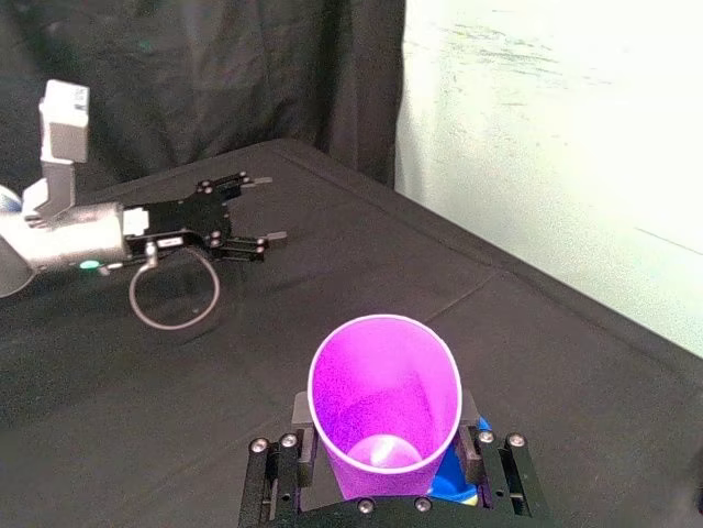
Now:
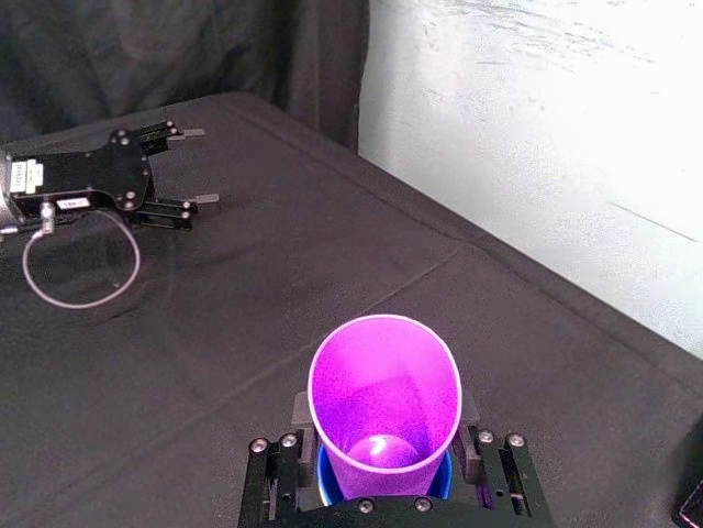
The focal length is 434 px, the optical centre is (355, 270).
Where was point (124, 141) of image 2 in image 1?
[208, 190]
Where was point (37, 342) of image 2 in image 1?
[135, 359]
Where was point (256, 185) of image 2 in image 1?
[308, 222]
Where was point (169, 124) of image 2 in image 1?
[242, 174]
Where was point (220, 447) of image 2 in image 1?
hidden
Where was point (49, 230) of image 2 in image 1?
[153, 264]
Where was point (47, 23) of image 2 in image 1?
[131, 92]
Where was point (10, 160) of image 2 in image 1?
[122, 209]
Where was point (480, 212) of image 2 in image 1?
[512, 241]
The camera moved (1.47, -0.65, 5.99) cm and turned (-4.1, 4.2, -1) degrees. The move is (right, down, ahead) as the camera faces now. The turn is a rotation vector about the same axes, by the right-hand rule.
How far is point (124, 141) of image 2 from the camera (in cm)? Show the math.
In image 1: (208, 190)
Lens distortion: small
With the camera's turn undone = (208, 190) rotated by (4.1, -4.2, 1) degrees = (171, 152)
Disparity in x = 171 - 124 = 47 px
Pixels from centre = 171 - 355 = -184 px
Depth = (focal length * move right - pixels from centre * move ahead) / disparity = (434 * 1.47 - (-184) * 5.99) / 47 = (637.98 - (-1102.16)) / 47 = 1740.14 / 47 = 37.0 cm
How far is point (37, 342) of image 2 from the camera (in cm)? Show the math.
In image 1: (135, 359)
Lens distortion: small
With the camera's turn undone = (135, 359) rotated by (4.1, -4.2, 1) degrees = (95, 326)
Disparity in x = 95 - 37 = 58 px
Pixels from centre = 95 - 355 = -260 px
Depth = (focal length * move right - pixels from centre * move ahead) / disparity = (434 * 1.47 - (-260) * 5.99) / 58 = (637.98 - (-1557.4)) / 58 = 2195.38 / 58 = 37.9 cm
